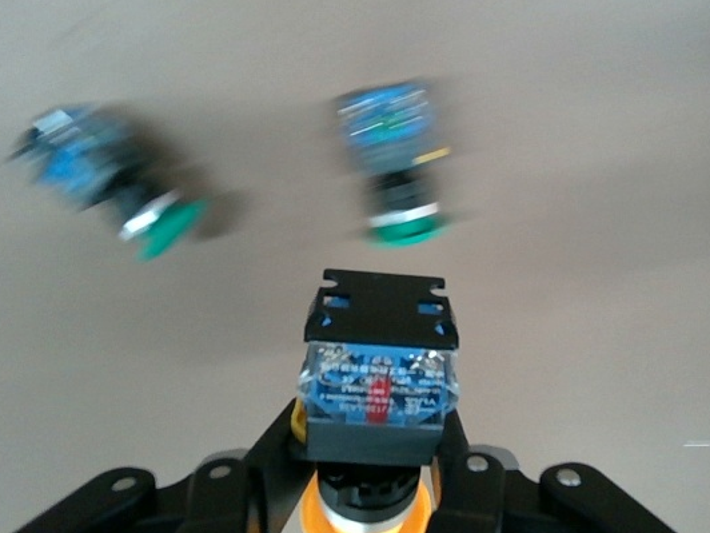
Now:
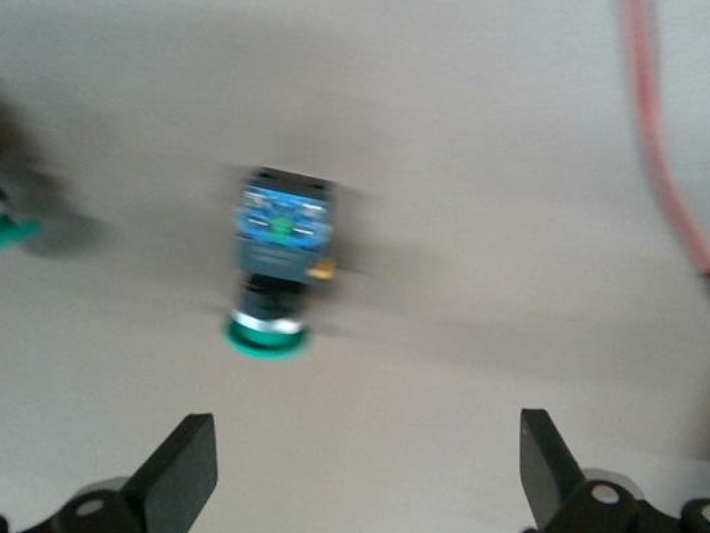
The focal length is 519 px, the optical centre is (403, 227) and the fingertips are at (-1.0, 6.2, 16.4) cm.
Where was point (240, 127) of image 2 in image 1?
[330, 59]
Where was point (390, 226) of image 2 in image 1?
[483, 98]
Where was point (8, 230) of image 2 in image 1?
[176, 219]
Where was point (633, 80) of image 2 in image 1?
out of view
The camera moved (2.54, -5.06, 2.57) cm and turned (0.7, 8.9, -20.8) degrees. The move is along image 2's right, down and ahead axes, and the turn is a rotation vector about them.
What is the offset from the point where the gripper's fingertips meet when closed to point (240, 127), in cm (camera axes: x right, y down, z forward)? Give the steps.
Same point in image 1: (330, 59)
Lens distortion: small
With the camera's turn undone = (330, 59) rotated by (-0.7, -8.9, 20.8) degrees = (313, 32)
Parallax in y = 32 - 127 = -95 px
Pixels from centre = 32 - 227 = -195 px
Depth = (focal length × move down - pixels from centre × move ahead) / parallax = (519 × (-5.06) - (-195) × 2.57) / (-95) = (-2626.14 - (-501.15)) / (-95) = -2124.99 / (-95) = 22.4 cm
Right of the camera = (x - centre x) × depth / focal length = (240 - 403) × 22.4 / 519 = -7.0 cm
Down from the camera = (y - centre y) × depth / focal length = (127 - 227) × 22.4 / 519 = -4.3 cm
From the fingertips = (right, down, depth) - fingertips = (-7.0, -4.3, 22.4) - (-1.0, 6.2, 16.4) = (-6.0, -10.5, 6.0) cm
Would the fingertips close on that exact spot? no
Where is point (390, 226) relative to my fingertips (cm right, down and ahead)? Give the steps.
Same point in image 1: (483, 98)
Lens distortion: small
With the camera's turn undone = (483, 98) rotated by (-0.7, -8.9, 20.8) degrees = (442, 129)
Parallax in y = 129 - 226 = -97 px
Pixels from centre = 129 - 227 = -98 px
Depth = (focal length × move down - pixels from centre × move ahead) / parallax = (519 × (-5.06) - (-98) × 2.57) / (-97) = (-2626.14 - (-251.86)) / (-97) = -2374.28 / (-97) = 24.5 cm
Right of the camera = (x - centre x) × depth / focal length = (390 - 403) × 24.5 / 519 = -0.6 cm
Down from the camera = (y - centre y) × depth / focal length = (226 - 227) × 24.5 / 519 = 0.0 cm
From the fingertips = (right, down, depth) - fingertips = (-0.6, 0.0, 24.5) - (-1.0, 6.2, 16.4) = (0.4, -6.2, 8.1) cm
Would the fingertips close on that exact spot? no
